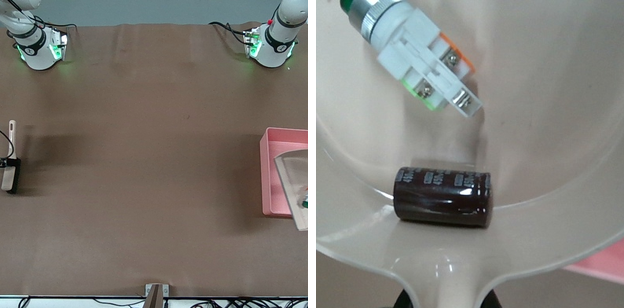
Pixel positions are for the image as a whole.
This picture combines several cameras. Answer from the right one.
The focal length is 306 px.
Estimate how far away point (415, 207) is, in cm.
17.1
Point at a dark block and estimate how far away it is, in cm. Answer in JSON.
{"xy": [442, 197], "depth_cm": 16.8}
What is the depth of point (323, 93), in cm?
18.0
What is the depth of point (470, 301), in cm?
13.4
